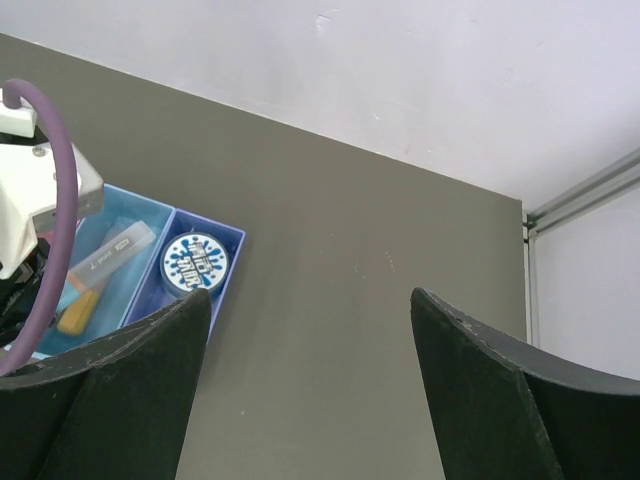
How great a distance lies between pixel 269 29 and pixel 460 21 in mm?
198

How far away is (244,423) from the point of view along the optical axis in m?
0.40

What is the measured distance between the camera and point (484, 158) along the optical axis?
0.54 meters

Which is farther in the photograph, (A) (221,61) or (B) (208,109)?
(B) (208,109)

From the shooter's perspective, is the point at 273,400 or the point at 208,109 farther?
the point at 208,109

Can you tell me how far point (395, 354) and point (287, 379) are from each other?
0.13m

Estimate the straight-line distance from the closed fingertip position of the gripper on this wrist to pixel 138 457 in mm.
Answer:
77

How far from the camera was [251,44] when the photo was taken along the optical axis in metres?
0.45

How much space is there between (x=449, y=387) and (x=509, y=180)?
21.20 inches

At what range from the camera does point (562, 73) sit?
1.333 ft

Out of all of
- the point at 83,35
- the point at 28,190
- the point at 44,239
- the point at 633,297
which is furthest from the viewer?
the point at 83,35

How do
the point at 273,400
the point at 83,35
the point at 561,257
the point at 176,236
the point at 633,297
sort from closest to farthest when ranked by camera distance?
1. the point at 176,236
2. the point at 273,400
3. the point at 633,297
4. the point at 83,35
5. the point at 561,257

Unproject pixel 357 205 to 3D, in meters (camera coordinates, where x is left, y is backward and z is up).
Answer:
(-0.050, -0.528, 0.051)

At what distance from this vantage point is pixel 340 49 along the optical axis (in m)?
0.43

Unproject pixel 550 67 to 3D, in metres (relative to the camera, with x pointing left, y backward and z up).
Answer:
(-0.240, -0.403, 0.183)

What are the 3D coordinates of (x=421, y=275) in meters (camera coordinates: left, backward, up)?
(-0.133, -0.515, -0.042)

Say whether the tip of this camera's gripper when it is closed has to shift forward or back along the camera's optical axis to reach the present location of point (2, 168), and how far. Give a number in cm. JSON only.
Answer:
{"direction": "forward", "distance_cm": 4.9}

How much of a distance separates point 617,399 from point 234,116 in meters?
0.54

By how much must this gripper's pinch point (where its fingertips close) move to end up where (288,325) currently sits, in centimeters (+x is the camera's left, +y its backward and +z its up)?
(3.2, -29.9, -7.4)

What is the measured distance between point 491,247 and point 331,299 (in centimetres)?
25.6

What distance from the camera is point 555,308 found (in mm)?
549

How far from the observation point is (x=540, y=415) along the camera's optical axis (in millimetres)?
64

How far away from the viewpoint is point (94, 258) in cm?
38.2

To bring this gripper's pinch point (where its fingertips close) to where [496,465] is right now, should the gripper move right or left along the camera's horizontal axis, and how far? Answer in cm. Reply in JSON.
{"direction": "right", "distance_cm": 4.0}

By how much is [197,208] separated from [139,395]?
40.4 centimetres

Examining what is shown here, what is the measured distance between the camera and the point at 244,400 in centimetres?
40.8

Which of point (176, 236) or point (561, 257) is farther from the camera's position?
point (561, 257)
